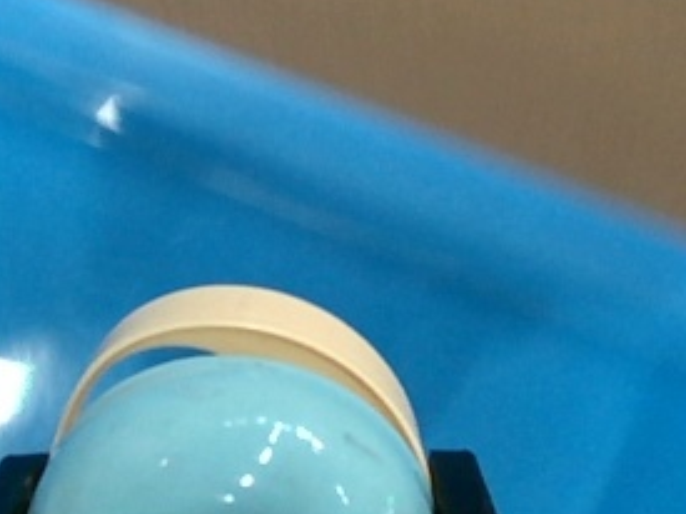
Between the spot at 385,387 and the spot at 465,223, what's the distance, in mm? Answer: Approx. 40 mm.
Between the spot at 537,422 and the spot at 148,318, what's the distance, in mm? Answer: Approx. 97 mm.
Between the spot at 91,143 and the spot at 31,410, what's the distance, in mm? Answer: Approx. 57 mm.
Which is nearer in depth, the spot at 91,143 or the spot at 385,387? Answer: The spot at 385,387.
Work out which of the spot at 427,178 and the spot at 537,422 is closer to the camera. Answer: The spot at 427,178.
